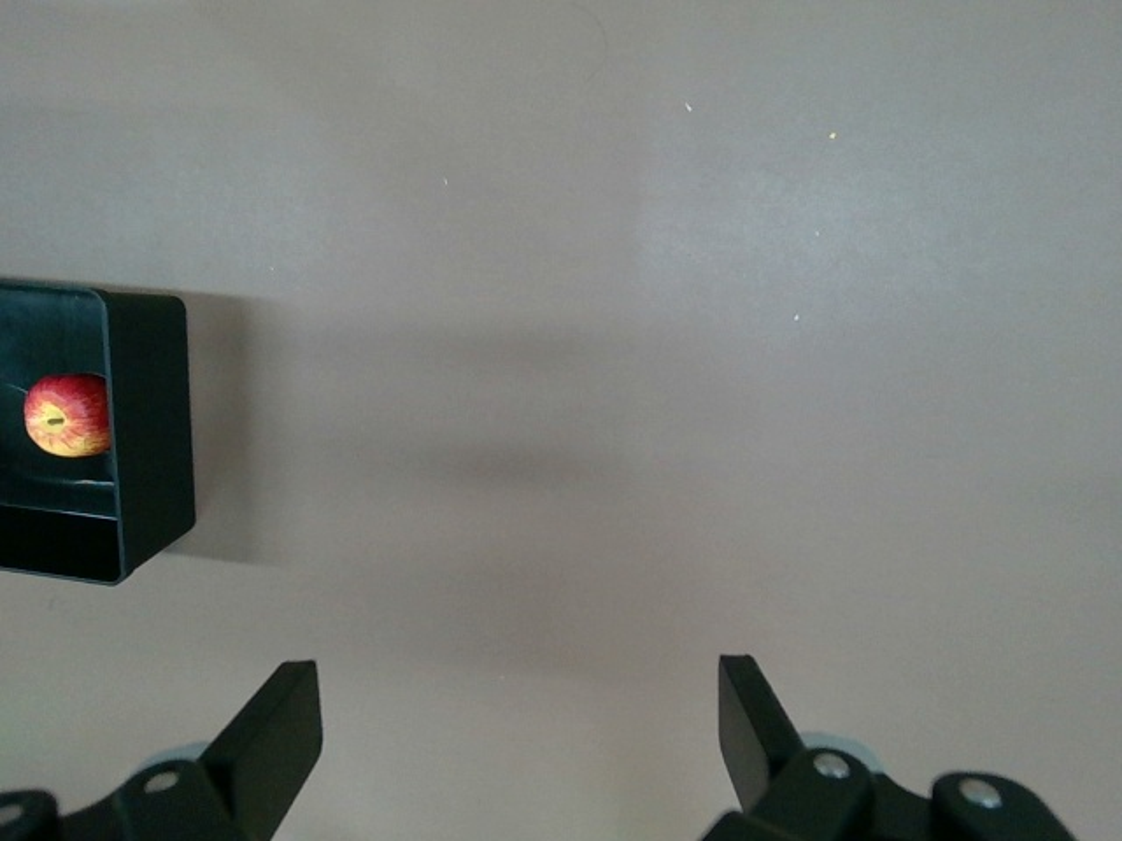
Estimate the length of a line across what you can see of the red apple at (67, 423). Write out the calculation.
True size ~ 6.9 cm
Opposite edges: (67, 375), (67, 456)
Size in pixels = 456 - 375 = 81 px
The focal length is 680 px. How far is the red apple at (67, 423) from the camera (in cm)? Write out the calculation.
Depth = focal length * true size / size in pixels = 680 * 6.9 / 81 = 57.9 cm
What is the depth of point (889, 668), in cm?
57.6
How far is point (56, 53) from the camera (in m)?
0.572
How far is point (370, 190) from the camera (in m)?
0.557
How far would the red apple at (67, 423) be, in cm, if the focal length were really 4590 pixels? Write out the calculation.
Depth = focal length * true size / size in pixels = 4590 * 6.9 / 81 = 391.0 cm
